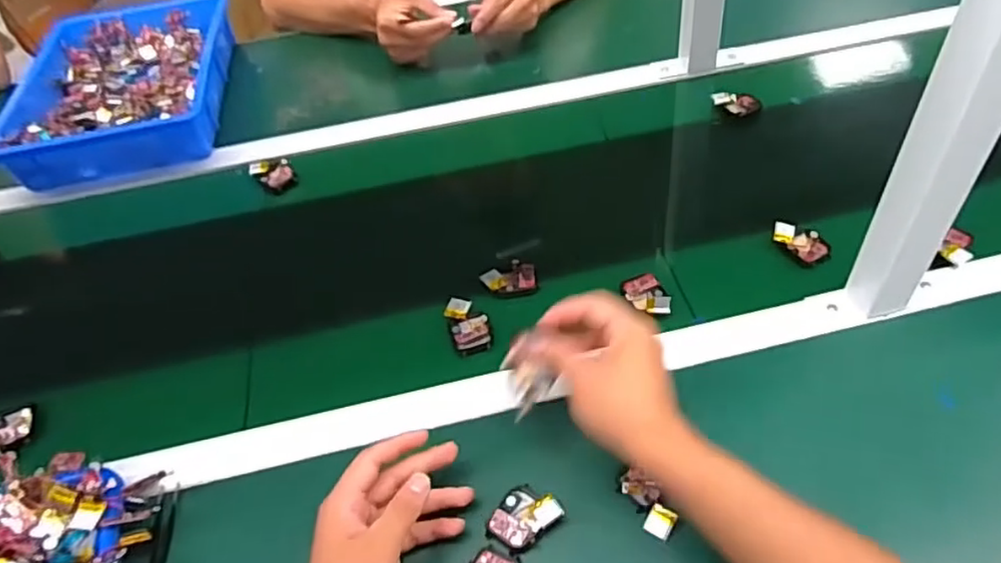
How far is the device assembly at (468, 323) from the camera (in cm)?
60.1
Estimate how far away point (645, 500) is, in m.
0.477
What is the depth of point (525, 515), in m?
0.473
